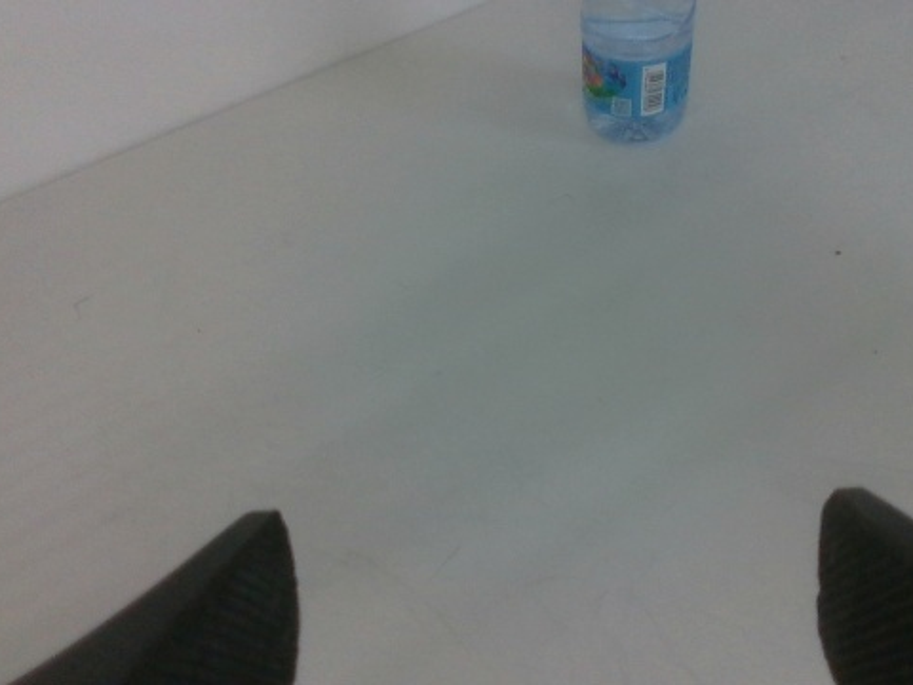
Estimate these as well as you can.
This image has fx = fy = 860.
Is the separation between the bottle and the tool tip below 60 cm? -> yes
